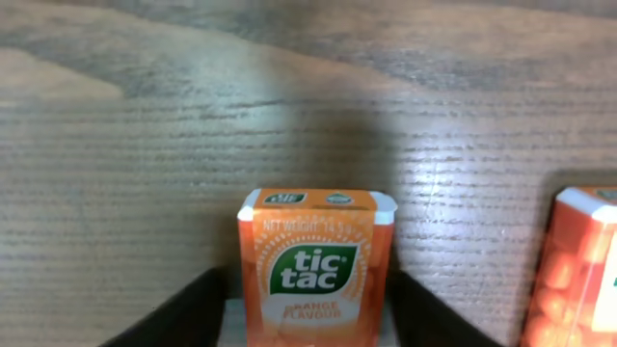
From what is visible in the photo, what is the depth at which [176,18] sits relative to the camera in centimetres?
7.7

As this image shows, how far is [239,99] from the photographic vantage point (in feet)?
0.270

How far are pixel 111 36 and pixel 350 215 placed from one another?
0.074m

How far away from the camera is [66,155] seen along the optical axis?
0.086 meters

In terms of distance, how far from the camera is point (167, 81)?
0.265ft

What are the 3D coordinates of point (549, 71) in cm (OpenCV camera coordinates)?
(6.4, -2.6, 8.0)

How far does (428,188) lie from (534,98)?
0.036m

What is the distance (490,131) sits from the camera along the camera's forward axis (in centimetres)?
8.4

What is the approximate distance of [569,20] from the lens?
77 mm

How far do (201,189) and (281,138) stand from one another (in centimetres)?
2.7

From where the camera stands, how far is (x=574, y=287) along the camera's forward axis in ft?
0.277

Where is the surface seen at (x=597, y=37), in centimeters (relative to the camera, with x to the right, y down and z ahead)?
(7.4, -3.4, 7.8)

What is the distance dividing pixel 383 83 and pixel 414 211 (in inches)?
1.48

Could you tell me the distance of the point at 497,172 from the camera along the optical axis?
87 mm

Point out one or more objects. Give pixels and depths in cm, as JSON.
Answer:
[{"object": "orange mint box", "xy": [316, 260], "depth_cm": 7.6}]
